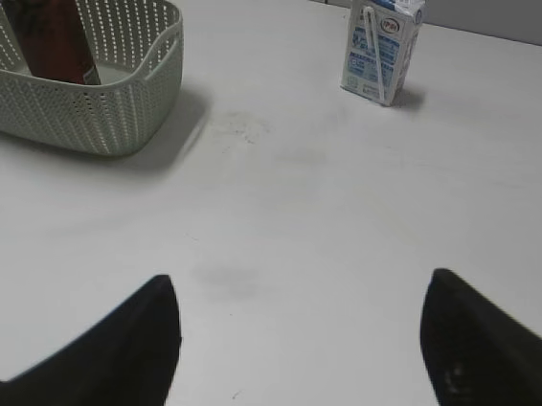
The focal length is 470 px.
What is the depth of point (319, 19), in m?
0.63
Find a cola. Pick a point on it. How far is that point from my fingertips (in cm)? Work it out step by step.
Where the fingertips would meet: at (304, 310), depth ≈ 12.1 cm
Cola: at (53, 38), depth ≈ 38.1 cm
Ahead = object depth − fingertip depth = 38.1 − 12.1 = 26.0 cm
Right of the fingertips ≈ -20.4 cm
Down from the fingertips ≈ -16.5 cm
Straight-line distance = √(ahead² + right² + down²) = √(26.0² + (-20.4)² + (-16.5)²) = 36.9 cm
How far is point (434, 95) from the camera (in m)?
0.54
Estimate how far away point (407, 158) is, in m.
0.47
